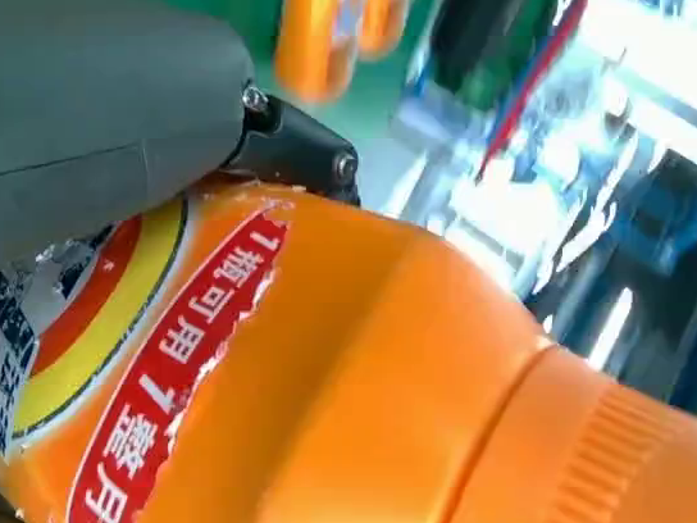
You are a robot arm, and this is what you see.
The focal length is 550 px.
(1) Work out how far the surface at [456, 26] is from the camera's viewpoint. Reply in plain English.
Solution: The surface at [456, 26] is at a depth of 100.8 cm.
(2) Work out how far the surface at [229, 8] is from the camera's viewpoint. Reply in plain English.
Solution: The surface at [229, 8] is at a depth of 48.2 cm.
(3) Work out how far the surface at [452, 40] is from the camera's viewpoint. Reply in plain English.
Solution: The surface at [452, 40] is at a depth of 102.7 cm.
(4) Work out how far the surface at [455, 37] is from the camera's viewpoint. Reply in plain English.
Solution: The surface at [455, 37] is at a depth of 102.2 cm.
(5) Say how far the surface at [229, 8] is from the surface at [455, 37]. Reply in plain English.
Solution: The actual distance between the surface at [229, 8] and the surface at [455, 37] is close to 64.5 cm.
